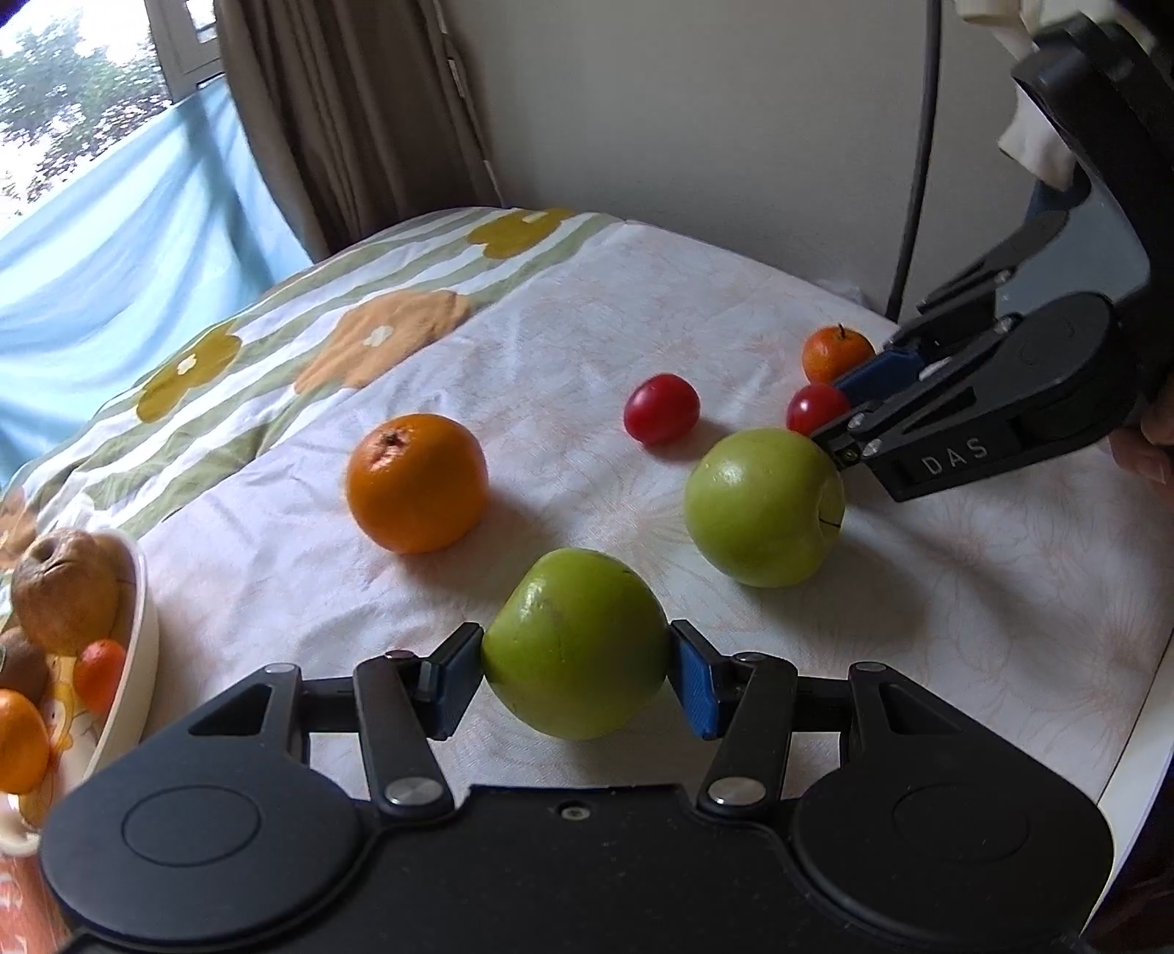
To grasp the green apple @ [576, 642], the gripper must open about 1.7 inches.
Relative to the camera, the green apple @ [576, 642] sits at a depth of 4.7 inches.
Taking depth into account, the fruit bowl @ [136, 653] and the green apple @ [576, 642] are 7.8 inches apart.
